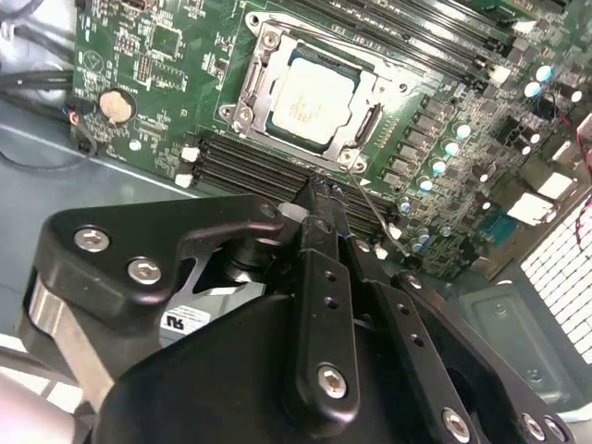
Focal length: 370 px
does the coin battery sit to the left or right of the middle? left
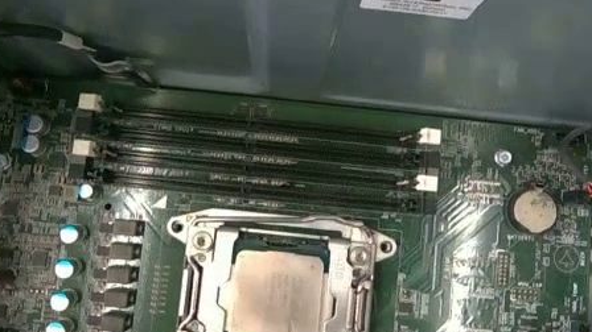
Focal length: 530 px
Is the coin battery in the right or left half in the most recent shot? right
